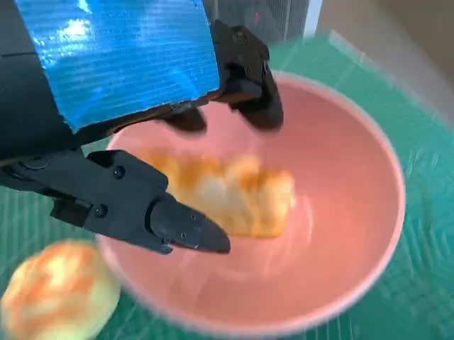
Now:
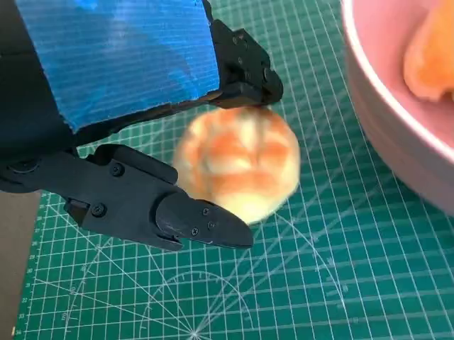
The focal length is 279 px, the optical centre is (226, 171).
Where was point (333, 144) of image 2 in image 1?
hidden
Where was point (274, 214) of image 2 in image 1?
[112, 318]
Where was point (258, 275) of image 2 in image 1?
out of view
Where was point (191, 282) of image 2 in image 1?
out of view
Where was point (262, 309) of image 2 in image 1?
out of view
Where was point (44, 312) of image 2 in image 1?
out of view
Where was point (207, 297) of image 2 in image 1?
out of view
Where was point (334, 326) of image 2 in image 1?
out of view
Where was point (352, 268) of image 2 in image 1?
out of view
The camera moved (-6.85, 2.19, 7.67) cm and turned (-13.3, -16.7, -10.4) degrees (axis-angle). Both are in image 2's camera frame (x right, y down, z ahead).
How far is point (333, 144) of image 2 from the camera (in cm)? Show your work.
Match in image 1: hidden, so can't triangulate
Depth by eye: about 19.7 cm
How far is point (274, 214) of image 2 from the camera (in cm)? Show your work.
Match in image 1: (112, 318)
Lens distortion: small
With the camera's turn undone = (112, 318) rotated by (13.3, 16.7, 10.4) degrees = (189, 223)
Parallax in x = 189 - 274 = -85 px
Pixels from centre = 189 - 226 = -37 px
Depth = (focal length * move right - pixels from centre * move ahead) / parallax = (279 * (-6.85) - (-37) * 7.67) / (-85) = (-1911.15 - (-283.79)) / (-85) = -1627.36 / (-85) = 19.1 cm
